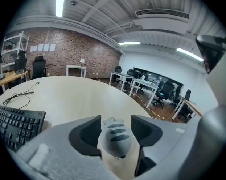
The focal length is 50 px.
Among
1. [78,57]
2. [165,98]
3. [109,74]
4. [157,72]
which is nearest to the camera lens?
[165,98]

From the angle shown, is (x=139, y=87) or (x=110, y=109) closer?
(x=110, y=109)

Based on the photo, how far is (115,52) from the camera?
3.507 meters

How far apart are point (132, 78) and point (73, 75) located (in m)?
3.106

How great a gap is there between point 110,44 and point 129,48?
49.00 inches

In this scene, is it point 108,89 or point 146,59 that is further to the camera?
point 146,59

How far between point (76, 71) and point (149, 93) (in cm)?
442.1

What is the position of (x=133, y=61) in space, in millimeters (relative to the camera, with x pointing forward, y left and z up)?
(3510, -1455, 2092)

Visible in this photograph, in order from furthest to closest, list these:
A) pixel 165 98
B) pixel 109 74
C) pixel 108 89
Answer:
pixel 109 74 → pixel 165 98 → pixel 108 89

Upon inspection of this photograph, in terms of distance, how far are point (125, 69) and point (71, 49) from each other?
358.3cm

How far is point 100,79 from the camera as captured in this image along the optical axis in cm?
358.9

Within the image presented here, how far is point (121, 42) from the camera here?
226.2 cm

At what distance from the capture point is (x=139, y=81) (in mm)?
1573

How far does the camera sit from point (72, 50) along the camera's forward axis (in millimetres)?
1798

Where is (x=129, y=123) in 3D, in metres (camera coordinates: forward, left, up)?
(0.174, -0.057, -0.123)

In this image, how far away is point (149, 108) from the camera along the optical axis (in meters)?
1.593

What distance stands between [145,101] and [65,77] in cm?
253.0

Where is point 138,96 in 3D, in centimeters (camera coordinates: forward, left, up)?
(234.3, -116.3, -31.1)

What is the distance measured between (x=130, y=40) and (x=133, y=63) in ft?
5.161

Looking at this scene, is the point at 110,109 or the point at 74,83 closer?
the point at 110,109

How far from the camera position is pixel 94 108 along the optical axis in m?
0.212

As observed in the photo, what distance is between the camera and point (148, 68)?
3.006 meters

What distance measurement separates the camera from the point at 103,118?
175 millimetres
